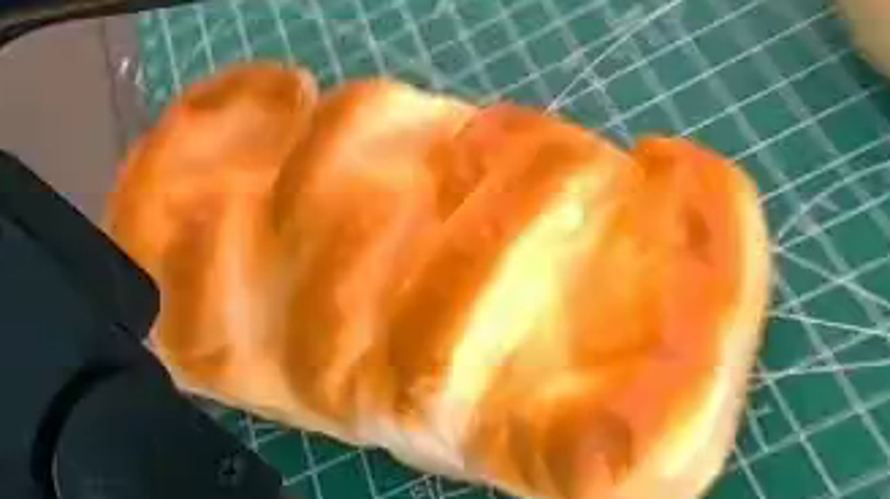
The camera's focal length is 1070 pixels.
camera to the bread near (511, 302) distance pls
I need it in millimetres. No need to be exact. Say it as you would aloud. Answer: one hundred forty-five millimetres
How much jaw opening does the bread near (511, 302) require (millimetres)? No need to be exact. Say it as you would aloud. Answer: fifty-four millimetres
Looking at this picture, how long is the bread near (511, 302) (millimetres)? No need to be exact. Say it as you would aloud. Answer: one hundred four millimetres
